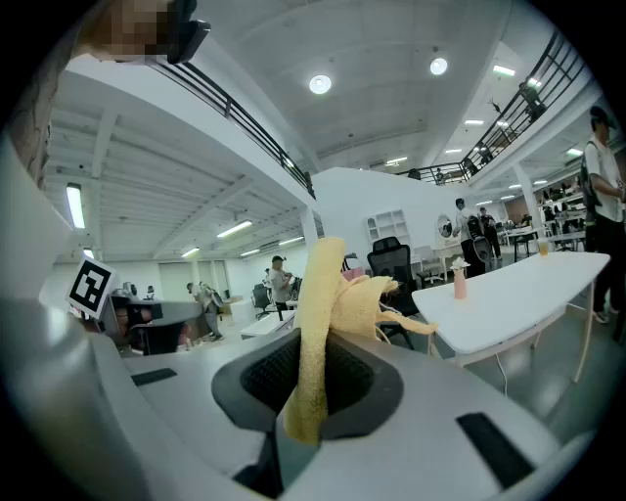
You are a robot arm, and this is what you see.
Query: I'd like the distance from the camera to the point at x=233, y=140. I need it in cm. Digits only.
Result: 129.0
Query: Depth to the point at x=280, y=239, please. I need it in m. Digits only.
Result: 5.432
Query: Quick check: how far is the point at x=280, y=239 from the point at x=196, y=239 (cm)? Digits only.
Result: 284.3
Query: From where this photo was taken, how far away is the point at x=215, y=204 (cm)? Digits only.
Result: 218.0
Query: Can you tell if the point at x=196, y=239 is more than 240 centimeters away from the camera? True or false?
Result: true
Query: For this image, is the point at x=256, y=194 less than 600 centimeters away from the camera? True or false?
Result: true
